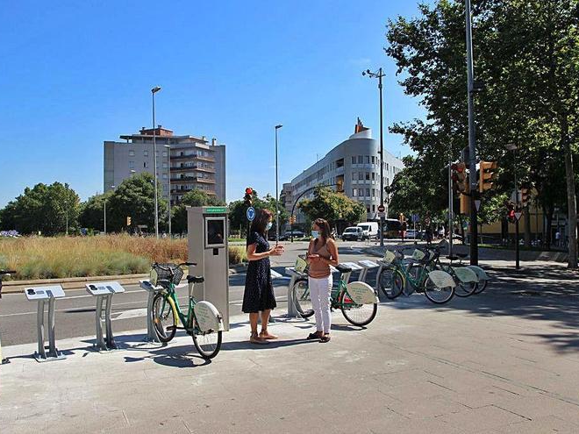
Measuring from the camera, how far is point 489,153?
84.3 ft

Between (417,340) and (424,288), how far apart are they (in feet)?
15.2

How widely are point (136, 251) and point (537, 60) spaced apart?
1779cm

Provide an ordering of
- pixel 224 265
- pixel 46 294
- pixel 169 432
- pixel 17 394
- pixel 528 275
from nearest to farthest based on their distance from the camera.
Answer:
pixel 169 432, pixel 17 394, pixel 46 294, pixel 224 265, pixel 528 275

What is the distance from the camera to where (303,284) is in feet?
31.0

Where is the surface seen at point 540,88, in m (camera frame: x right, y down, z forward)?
(9.76, -5.02, 21.70)

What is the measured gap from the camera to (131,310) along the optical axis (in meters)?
10.9

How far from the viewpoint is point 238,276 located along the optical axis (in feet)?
66.0

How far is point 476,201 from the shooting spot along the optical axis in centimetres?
1805

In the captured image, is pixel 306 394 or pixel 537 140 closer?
pixel 306 394

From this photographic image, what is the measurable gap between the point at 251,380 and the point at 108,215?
68.2 metres

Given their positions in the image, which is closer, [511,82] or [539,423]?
[539,423]

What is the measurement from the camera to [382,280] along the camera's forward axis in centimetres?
1237

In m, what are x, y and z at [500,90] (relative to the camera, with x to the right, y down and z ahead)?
(8.33, -5.00, 21.97)

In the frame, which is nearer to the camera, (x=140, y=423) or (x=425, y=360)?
(x=140, y=423)

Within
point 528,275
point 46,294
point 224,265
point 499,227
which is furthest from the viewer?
point 499,227

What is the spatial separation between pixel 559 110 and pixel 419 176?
58.2ft

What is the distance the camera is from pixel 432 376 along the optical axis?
5.72 m

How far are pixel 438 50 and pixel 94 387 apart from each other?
79.5ft

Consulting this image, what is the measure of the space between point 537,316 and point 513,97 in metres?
13.8

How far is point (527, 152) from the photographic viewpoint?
1172 inches

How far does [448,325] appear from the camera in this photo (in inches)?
346

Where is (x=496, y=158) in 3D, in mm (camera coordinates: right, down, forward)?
(9741, -2776, 26232)
